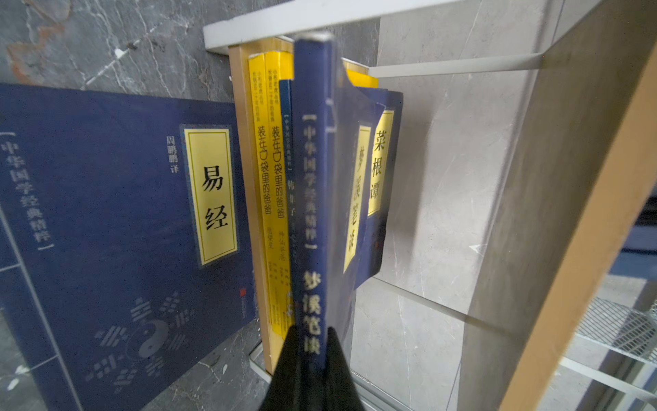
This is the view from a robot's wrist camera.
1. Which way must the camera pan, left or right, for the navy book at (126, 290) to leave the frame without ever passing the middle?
Right
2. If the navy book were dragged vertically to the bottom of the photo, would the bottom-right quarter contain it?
No
